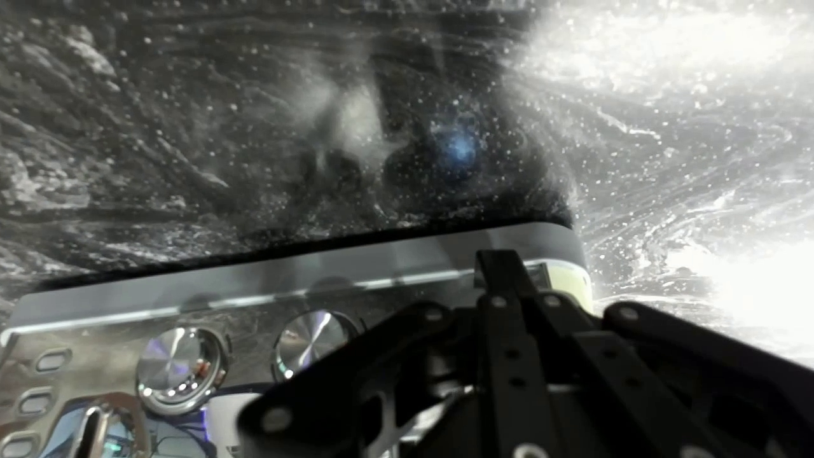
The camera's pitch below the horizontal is 37 degrees.
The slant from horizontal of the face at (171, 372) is 62 degrees.
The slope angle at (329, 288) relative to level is 89 degrees.
